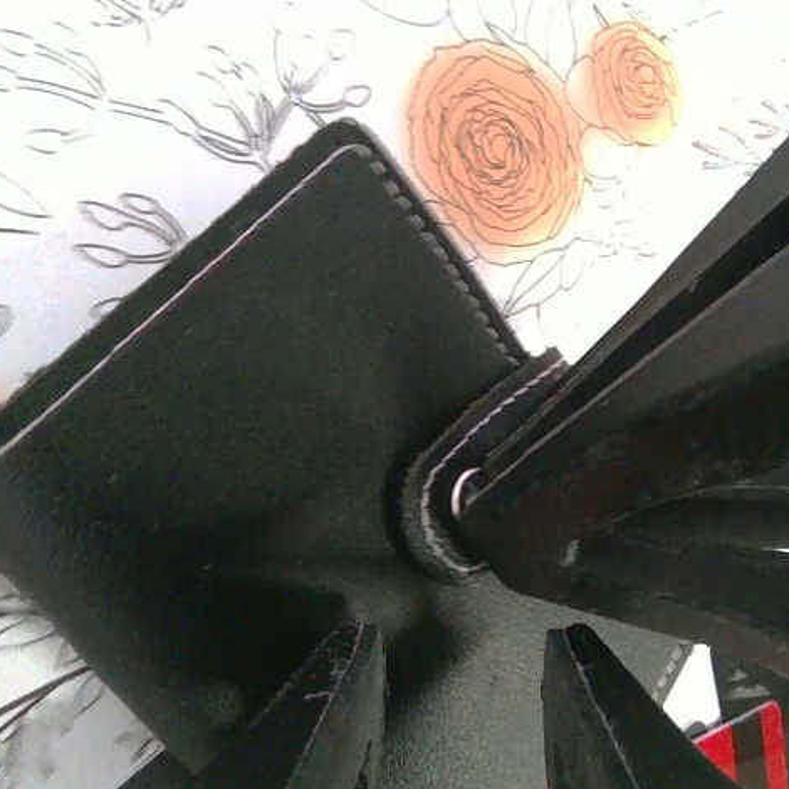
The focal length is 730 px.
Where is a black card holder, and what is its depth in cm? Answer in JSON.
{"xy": [170, 487], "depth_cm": 8.6}
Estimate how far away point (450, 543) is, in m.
0.101
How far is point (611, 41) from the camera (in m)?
0.149
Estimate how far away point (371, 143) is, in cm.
10.0
